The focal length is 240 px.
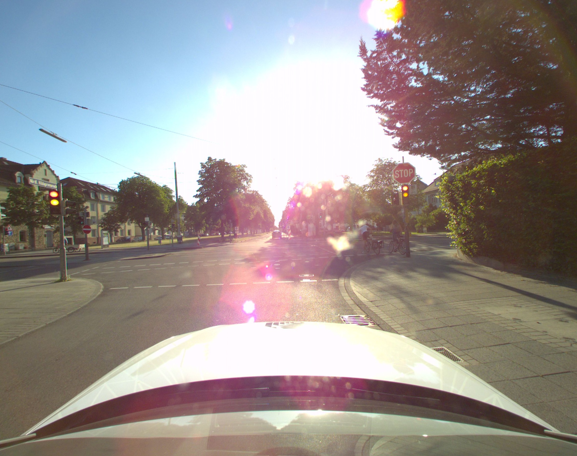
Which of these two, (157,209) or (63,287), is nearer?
(63,287)

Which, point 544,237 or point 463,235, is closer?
point 544,237

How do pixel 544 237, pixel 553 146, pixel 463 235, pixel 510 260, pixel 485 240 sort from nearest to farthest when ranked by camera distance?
pixel 553 146, pixel 544 237, pixel 510 260, pixel 485 240, pixel 463 235

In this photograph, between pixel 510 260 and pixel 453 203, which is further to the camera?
pixel 453 203

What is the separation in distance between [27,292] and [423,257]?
13.0 metres

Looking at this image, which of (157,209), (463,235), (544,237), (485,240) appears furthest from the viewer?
(157,209)

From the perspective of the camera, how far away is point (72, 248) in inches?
1005

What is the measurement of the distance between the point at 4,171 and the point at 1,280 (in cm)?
5236

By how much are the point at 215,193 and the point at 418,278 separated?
35.0 metres

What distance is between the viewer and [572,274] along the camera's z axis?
510 centimetres

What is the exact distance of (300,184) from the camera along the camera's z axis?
4465cm

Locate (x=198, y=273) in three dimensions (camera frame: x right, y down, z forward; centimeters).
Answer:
(-345, 170, 899)

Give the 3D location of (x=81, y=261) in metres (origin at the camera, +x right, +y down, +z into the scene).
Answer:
(-12.76, 2.05, 14.29)

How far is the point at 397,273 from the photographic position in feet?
23.9

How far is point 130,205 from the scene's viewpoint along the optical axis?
5355 centimetres

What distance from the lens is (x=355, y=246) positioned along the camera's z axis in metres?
17.0

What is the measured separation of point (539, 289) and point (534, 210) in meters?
1.90

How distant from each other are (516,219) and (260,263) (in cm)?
866

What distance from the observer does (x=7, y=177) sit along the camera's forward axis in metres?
41.0

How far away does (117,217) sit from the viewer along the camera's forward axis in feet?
178

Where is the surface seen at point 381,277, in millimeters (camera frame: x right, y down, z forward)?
(2674, 1414, 6943)

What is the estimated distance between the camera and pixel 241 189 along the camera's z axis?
4772 centimetres

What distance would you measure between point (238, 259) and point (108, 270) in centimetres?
596
